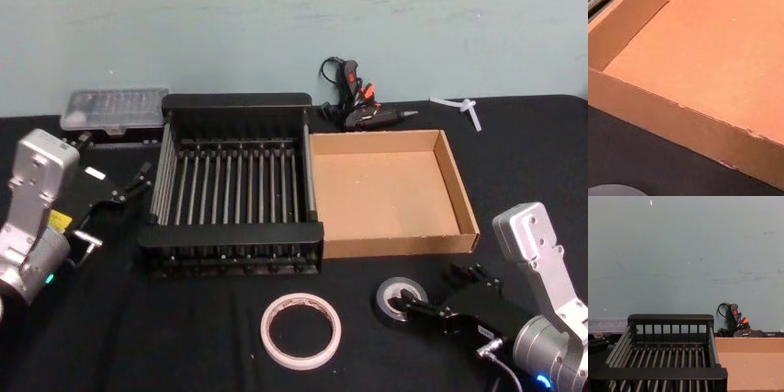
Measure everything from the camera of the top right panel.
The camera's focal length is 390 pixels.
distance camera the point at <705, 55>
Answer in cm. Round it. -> Its depth is about 30 cm.
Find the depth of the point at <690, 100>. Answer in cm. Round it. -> About 27 cm from the camera.
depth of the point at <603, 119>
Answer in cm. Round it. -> About 25 cm from the camera.
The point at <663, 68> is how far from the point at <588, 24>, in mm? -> Roughly 62 mm.
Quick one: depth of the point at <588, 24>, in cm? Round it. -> Looks like 26 cm.
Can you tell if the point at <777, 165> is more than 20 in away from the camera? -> No.
